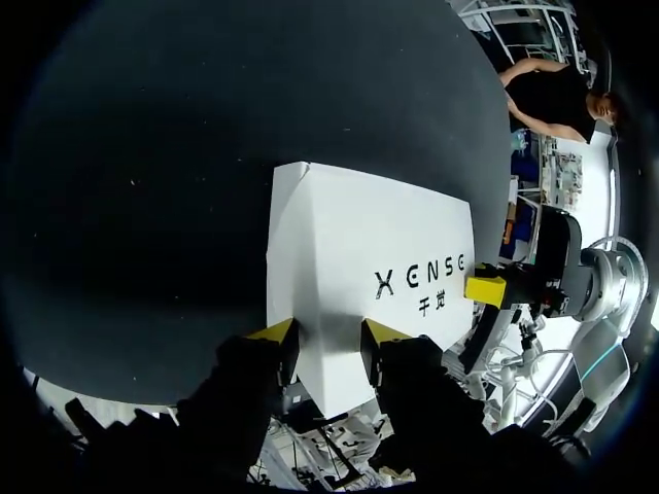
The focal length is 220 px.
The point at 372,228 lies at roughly 11.1 cm from the camera.
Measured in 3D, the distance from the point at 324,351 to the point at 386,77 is 22.1 cm.
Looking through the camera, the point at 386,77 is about 15.6 cm away.
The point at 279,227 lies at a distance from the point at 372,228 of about 4.8 cm.
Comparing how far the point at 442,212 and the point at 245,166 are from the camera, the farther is the point at 442,212.
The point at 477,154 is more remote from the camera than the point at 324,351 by 19.0 cm.
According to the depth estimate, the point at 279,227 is 11.1 cm from the camera.
